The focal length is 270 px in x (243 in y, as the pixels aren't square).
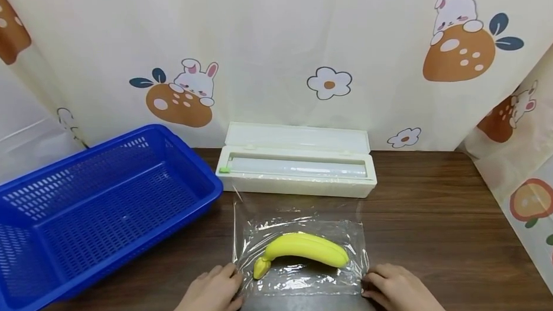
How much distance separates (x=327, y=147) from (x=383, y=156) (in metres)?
0.209

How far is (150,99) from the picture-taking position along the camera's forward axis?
1.891 ft

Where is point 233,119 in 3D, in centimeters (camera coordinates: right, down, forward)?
(-10.0, -9.5, 66.1)

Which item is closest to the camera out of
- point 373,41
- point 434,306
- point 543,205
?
point 434,306

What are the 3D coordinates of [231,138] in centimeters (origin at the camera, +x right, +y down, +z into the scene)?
(-10.2, -4.2, 64.0)

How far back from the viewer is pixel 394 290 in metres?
0.413

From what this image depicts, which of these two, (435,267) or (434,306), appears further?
(435,267)

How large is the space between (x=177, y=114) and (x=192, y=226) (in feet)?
0.865

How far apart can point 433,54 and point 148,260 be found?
0.691m

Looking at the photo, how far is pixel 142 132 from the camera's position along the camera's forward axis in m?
0.618

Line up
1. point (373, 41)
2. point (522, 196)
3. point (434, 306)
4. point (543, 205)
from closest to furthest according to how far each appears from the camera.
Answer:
point (434, 306), point (373, 41), point (543, 205), point (522, 196)

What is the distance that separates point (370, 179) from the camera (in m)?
0.581

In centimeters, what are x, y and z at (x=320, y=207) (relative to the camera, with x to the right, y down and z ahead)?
(9.6, 12.7, 59.8)

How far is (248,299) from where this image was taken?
1.605 ft

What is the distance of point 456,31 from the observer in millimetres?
465

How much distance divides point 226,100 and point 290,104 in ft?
0.450

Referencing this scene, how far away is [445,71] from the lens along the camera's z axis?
1.696ft

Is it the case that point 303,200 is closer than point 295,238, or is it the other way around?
point 295,238

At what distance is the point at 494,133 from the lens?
0.647 meters

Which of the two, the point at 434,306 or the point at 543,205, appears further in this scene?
the point at 543,205

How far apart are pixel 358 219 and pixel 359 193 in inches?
2.44

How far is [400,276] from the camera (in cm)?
43.0

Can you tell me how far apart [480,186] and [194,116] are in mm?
724
